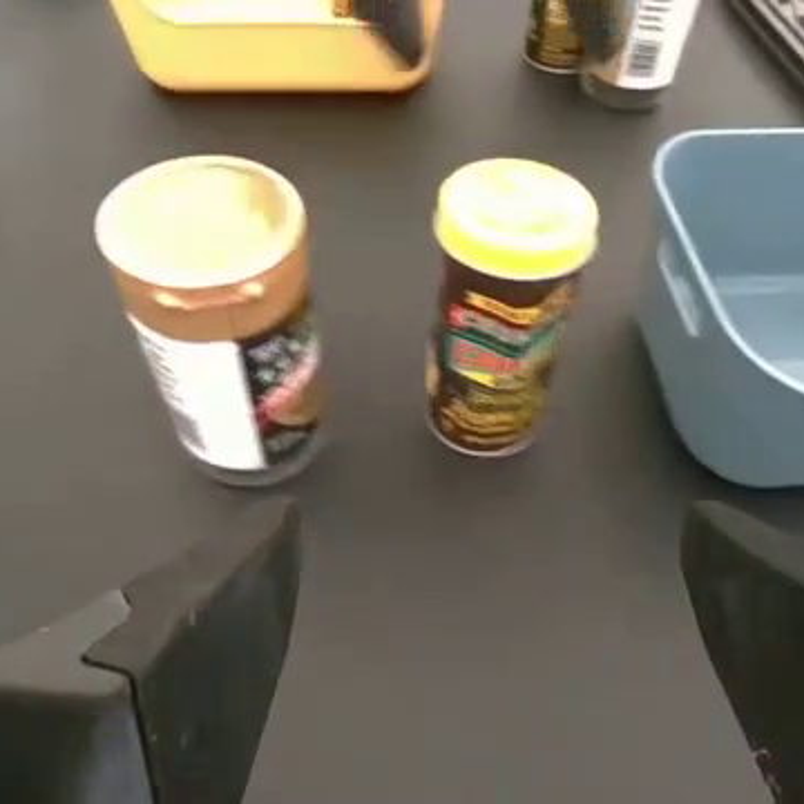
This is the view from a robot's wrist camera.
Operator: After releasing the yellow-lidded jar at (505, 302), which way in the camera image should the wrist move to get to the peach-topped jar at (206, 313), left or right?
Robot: left
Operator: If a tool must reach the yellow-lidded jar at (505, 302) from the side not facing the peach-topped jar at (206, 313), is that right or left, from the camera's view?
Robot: right
